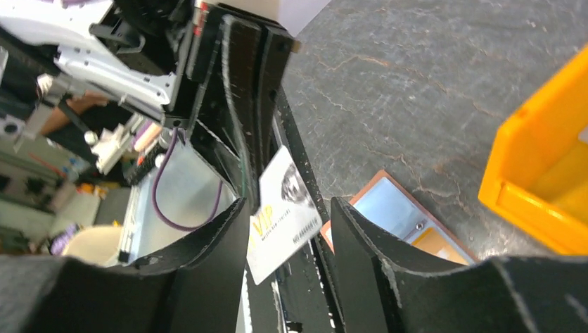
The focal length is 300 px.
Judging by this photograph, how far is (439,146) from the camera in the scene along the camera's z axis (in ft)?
1.038

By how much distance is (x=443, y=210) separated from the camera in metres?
0.285

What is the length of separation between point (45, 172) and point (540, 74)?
20.336ft

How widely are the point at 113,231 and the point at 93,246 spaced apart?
99 millimetres

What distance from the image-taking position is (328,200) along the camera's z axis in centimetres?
38.9

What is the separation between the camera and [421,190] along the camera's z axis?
30.8 cm

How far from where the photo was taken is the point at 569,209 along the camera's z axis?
0.727 ft

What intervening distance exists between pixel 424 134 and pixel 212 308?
31.4cm

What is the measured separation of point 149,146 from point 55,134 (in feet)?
2.254

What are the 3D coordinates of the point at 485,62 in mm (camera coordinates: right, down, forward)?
(206, -112, 324)

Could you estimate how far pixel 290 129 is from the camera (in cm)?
51.5

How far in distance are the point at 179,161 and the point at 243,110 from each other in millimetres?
646

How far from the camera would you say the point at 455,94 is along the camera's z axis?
33.1 centimetres

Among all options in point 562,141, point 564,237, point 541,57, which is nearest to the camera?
point 564,237

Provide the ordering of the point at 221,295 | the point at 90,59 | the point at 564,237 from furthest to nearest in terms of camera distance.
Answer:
the point at 90,59
the point at 564,237
the point at 221,295

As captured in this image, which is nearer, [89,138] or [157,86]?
[157,86]

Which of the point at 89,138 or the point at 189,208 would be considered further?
the point at 89,138

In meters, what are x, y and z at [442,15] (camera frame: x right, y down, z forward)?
(0.195, -0.197, 0.395)

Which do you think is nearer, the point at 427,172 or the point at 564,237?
the point at 564,237

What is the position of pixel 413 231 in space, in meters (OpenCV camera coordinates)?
(0.111, 0.060, 0.283)

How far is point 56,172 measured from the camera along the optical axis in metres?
4.904

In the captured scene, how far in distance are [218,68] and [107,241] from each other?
140.6 centimetres

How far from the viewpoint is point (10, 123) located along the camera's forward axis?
70.3 cm
